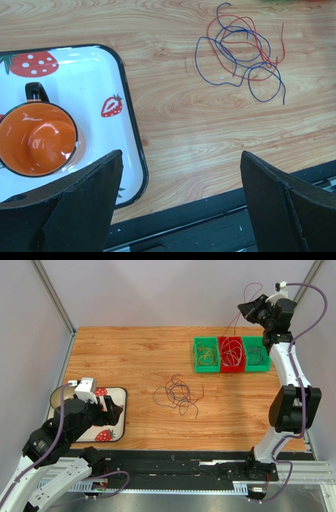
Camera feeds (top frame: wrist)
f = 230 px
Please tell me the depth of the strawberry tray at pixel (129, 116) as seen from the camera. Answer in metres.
0.383 m
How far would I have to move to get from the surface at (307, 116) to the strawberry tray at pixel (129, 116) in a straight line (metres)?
0.375 m
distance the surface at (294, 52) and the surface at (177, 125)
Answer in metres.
0.328 m
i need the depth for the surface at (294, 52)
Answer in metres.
0.494 m
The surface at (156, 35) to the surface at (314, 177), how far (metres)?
0.429 m
